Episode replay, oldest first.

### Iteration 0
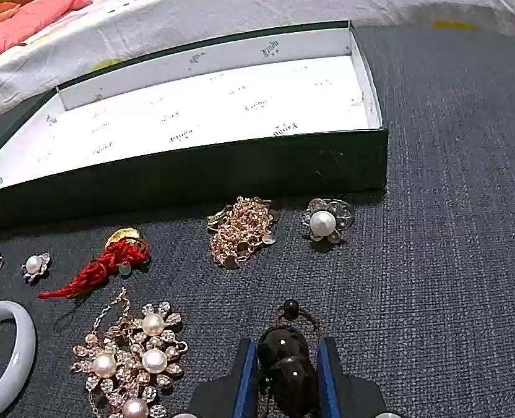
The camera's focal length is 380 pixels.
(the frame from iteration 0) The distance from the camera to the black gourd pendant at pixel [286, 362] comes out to 112 millimetres.

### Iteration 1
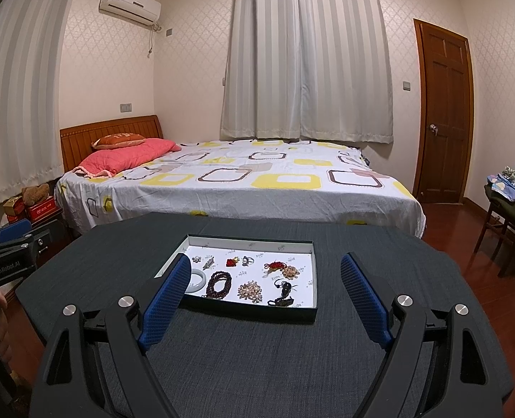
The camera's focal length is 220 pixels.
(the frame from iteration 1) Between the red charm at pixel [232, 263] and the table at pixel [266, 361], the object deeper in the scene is the red charm.
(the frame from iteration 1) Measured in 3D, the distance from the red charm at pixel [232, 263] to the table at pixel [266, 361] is 254 millimetres.
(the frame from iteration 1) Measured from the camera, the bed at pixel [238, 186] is 813 millimetres away.
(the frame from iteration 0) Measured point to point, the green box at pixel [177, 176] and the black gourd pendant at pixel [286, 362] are 113 millimetres apart.
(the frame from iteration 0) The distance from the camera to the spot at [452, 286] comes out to 134 millimetres.
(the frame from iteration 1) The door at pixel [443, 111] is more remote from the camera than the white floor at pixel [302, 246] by 967 millimetres.
